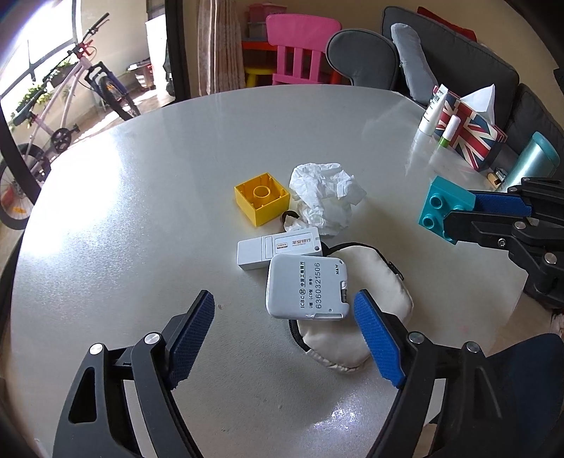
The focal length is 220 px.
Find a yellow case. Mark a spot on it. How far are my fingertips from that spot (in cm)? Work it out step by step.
Where the fingertips would meet: pixel (284, 295), depth ≈ 13.1 cm
Yellow case: pixel (263, 199), depth ≈ 16.0 cm
Ahead = object depth − fingertip depth = 16.0 − 13.1 = 2.9 cm
Right of the fingertips ≈ -1.6 cm
Down from the fingertips ≈ -6.4 cm
Distance = √(ahead² + right² + down²) = √(2.9² + (-1.6)² + (-6.4)²) = 7.2 cm
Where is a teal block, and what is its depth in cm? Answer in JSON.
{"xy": [445, 196], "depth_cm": 10.0}
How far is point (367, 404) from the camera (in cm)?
10.2
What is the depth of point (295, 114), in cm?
28.6
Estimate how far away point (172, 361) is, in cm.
6.0
